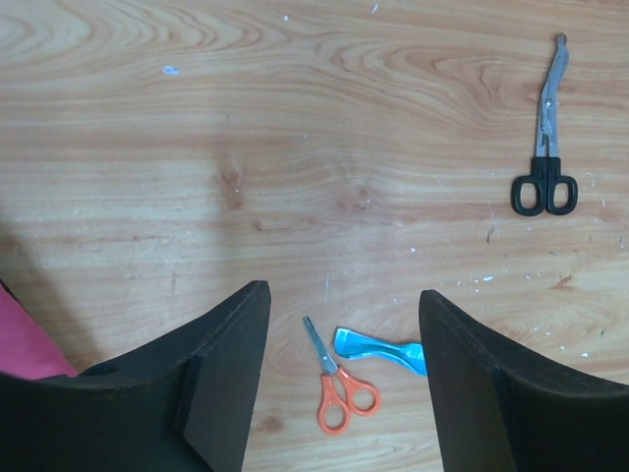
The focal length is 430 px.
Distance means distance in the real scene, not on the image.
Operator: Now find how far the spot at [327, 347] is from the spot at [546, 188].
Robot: 22 centimetres
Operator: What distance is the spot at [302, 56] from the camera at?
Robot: 29 centimetres
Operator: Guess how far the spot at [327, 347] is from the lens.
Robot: 31 centimetres
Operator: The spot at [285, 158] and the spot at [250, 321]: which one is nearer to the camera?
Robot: the spot at [250, 321]
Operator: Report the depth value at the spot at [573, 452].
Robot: 5 centimetres
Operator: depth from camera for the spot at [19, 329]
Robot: 23 centimetres
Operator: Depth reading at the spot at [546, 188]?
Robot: 33 centimetres
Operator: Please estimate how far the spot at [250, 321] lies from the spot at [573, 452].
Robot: 9 centimetres
